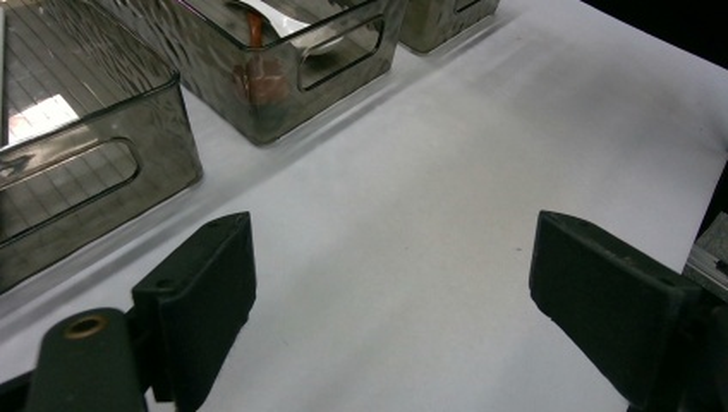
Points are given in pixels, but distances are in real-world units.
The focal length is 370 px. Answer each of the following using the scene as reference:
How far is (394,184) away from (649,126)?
0.269 metres

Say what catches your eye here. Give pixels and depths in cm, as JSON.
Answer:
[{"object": "bare white table", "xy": [447, 187], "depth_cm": 26.4}]

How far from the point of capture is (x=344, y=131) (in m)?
0.279

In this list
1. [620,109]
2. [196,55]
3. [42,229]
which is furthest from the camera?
[620,109]

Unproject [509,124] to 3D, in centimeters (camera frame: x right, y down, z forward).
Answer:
(12.3, -6.9, 31.4)

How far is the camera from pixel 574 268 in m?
0.082

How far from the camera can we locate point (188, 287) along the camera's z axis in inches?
2.58

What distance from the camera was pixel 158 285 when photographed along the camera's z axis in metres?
0.066

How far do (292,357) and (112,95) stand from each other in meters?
0.222

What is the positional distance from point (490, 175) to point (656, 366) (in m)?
0.222

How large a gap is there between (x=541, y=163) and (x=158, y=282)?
0.291m

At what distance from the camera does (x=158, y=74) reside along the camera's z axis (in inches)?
7.60

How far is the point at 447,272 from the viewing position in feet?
0.742

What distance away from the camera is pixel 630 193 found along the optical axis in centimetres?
29.1

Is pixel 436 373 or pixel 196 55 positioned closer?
pixel 436 373

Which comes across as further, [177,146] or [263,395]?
[177,146]

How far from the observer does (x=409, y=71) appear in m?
0.333

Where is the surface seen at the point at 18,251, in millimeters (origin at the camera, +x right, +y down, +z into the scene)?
(-159, 21, 170)
